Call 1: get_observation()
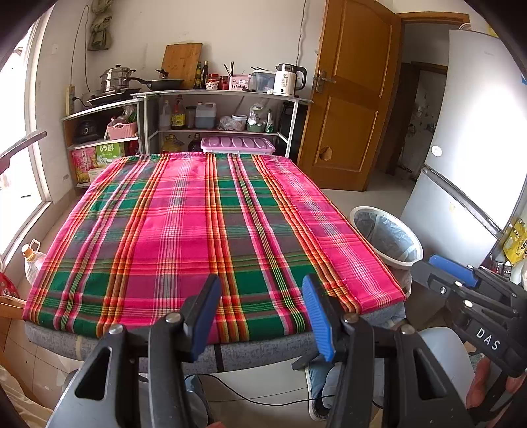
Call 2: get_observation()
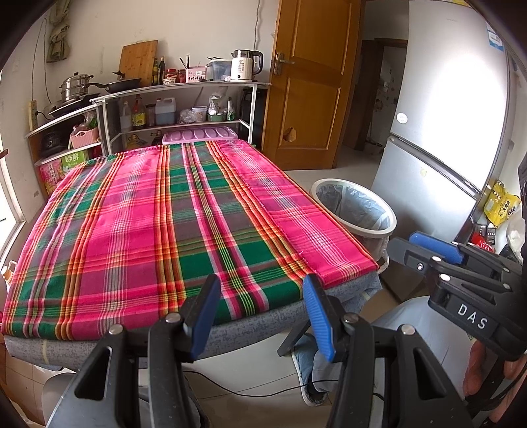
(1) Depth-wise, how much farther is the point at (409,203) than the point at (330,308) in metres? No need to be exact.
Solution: Approximately 0.57 m.
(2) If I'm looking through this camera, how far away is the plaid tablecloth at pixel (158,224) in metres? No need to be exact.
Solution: Approximately 0.27 m.
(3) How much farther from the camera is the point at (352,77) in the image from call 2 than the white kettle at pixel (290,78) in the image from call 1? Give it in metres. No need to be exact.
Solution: 0.25 m.
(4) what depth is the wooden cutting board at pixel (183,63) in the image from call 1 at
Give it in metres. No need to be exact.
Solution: Approximately 1.10 m.
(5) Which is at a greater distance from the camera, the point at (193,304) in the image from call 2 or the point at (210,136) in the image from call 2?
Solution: The point at (210,136) in the image from call 2.
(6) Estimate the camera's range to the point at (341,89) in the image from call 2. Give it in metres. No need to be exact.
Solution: Approximately 1.35 m.
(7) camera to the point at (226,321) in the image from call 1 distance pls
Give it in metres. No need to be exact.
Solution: Approximately 0.19 m.
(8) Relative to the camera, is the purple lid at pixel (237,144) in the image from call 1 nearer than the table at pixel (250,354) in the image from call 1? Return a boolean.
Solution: False
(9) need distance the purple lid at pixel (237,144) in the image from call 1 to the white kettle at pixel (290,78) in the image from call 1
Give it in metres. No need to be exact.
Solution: Approximately 0.60 m.
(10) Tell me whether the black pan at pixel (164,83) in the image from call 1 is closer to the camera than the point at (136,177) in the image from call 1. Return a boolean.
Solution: False
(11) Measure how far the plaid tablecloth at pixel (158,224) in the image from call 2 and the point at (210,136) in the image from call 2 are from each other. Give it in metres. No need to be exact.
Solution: Approximately 1.22 m.
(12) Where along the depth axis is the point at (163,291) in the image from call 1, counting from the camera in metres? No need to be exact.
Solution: Approximately 0.21 m.
